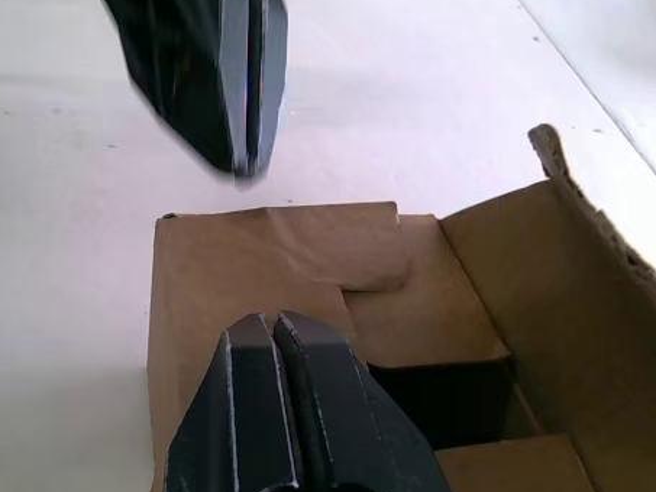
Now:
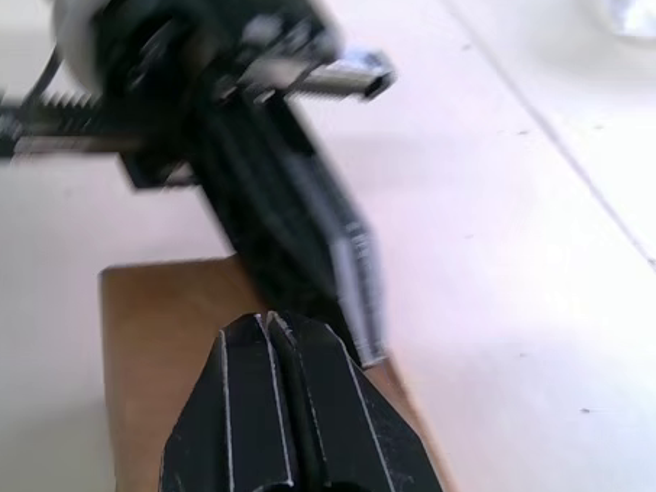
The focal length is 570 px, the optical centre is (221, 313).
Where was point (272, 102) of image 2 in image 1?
moved
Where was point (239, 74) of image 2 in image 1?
moved
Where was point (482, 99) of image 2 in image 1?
[554, 91]
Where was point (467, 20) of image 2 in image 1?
[535, 12]
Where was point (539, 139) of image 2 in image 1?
[614, 137]
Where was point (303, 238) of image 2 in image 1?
moved
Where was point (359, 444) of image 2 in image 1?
on the gripper
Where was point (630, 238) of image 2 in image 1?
out of view
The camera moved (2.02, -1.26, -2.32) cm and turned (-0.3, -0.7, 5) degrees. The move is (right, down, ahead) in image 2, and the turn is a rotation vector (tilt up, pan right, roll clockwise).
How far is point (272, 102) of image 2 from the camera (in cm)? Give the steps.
Same point in image 1: it moved, so can't triangulate
Estimated depth ~ 13.8 cm
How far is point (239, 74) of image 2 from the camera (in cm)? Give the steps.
Same point in image 1: it moved, so can't triangulate
Estimated depth ~ 12.7 cm
